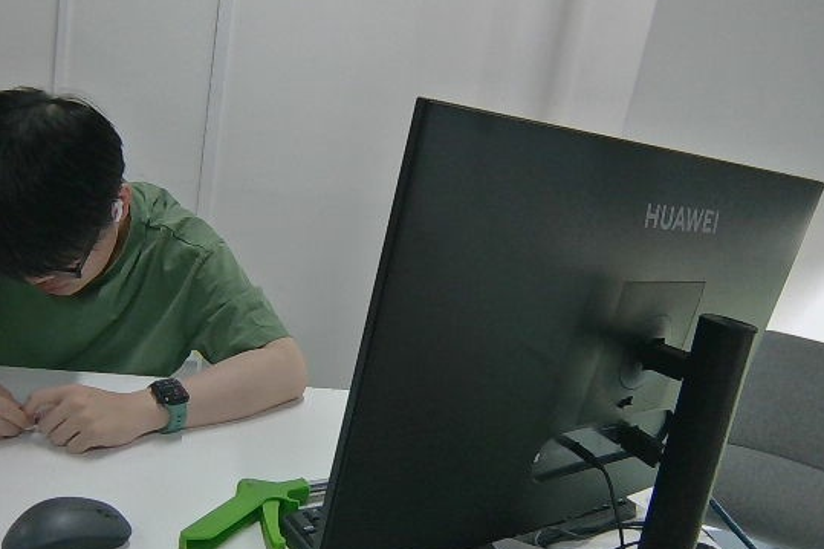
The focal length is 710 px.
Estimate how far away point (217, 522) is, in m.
0.698
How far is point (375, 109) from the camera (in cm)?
221.2
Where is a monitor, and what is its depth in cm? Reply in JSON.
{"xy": [546, 248], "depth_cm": 45.9}
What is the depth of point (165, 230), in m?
1.030
